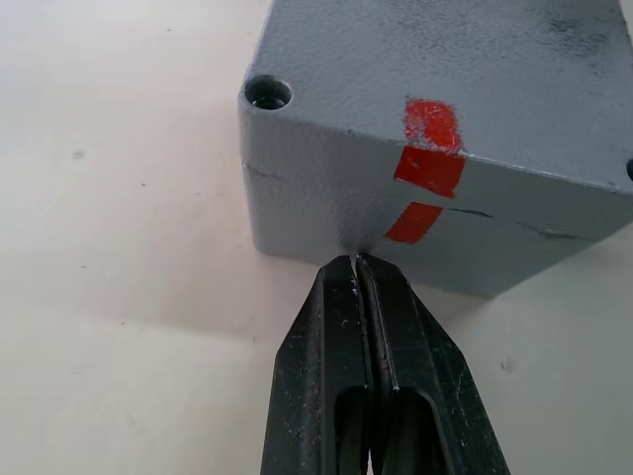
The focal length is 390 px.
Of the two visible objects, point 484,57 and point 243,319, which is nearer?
point 484,57

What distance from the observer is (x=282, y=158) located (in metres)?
0.071

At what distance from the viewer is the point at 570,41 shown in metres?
0.083

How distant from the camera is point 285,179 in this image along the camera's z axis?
7.6cm

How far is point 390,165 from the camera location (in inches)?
2.74

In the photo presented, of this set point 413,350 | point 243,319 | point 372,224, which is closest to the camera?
point 413,350

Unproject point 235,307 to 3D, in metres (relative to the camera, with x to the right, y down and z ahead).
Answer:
(-0.023, 0.020, 0.111)

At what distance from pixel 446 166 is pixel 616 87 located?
4.3 cm

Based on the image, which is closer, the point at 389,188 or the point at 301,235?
the point at 389,188

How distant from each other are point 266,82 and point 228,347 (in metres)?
0.070

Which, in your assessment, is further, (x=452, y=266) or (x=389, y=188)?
(x=452, y=266)

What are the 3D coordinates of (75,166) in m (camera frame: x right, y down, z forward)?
(-0.080, -0.023, 0.127)

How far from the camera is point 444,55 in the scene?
7.6 cm

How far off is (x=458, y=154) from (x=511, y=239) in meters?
0.030

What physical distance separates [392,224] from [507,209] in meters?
0.023

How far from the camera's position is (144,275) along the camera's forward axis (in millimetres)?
113

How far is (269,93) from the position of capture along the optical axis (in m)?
0.069

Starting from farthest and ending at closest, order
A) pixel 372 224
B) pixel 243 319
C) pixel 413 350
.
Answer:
1. pixel 243 319
2. pixel 372 224
3. pixel 413 350

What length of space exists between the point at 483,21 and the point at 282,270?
0.080 meters

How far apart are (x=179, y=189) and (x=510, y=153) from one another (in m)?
0.098

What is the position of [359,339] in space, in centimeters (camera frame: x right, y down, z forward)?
(0.7, 1.7, 6.5)

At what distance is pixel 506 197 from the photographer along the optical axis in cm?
7.2

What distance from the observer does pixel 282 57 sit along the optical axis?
6.9cm
